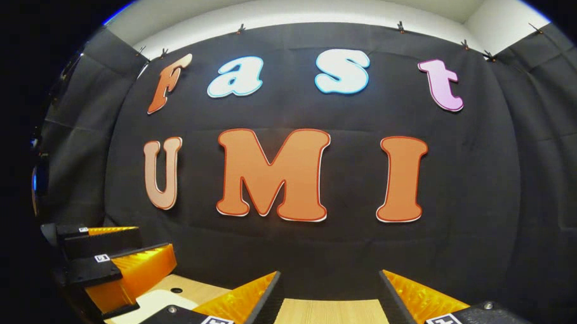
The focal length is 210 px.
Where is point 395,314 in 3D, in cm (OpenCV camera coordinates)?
(5.6, 9.7, 7.1)

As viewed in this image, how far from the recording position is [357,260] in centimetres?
54.4

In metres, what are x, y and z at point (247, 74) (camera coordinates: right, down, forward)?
(-0.168, -0.377, 0.697)

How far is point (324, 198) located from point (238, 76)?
1.950ft

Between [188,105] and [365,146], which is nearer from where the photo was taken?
[365,146]

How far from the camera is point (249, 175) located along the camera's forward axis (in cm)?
62.0

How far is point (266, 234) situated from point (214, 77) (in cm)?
69.2

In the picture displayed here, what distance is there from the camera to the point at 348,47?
656 mm

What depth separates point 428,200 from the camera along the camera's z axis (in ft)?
1.738

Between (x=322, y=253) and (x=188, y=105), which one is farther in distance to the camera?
(x=188, y=105)

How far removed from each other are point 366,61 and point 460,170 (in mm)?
570

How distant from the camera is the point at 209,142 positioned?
0.667m

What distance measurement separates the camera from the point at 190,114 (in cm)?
69.7

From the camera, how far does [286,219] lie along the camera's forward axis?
1.929 ft

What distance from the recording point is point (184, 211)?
650mm

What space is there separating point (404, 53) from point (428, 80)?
0.540 ft

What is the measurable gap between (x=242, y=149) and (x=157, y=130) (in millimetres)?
428

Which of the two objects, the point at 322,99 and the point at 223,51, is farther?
the point at 223,51

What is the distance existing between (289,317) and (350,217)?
0.432 metres

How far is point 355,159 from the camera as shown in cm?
58.3

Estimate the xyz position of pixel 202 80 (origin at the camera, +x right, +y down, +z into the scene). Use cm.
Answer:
(-36.5, -38.4, 71.8)
